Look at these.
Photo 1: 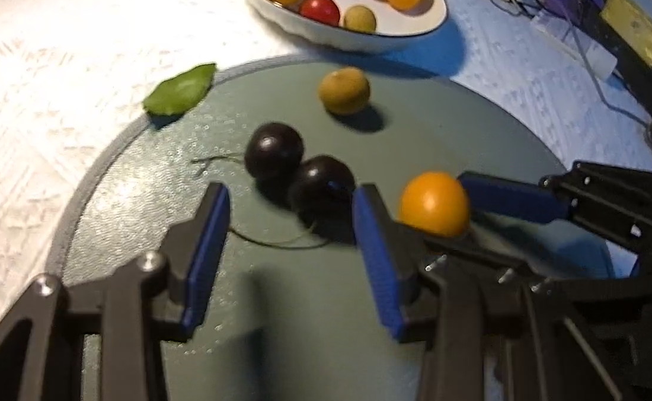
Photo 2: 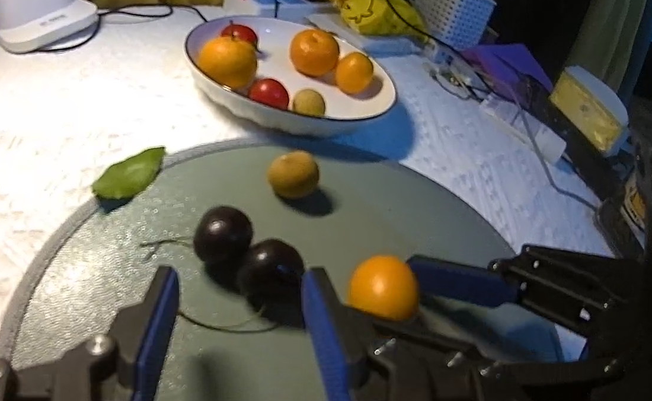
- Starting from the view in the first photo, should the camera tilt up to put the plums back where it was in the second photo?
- yes
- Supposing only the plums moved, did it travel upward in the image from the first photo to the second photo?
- no
